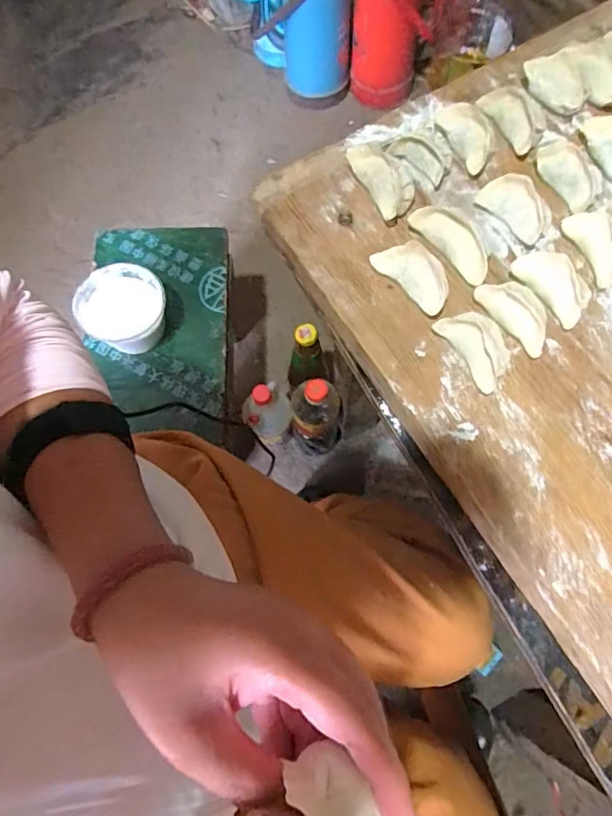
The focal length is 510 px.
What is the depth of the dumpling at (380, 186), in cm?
43.4
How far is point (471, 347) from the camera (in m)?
0.37
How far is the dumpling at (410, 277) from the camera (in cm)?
40.5
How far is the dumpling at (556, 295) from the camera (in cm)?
39.5
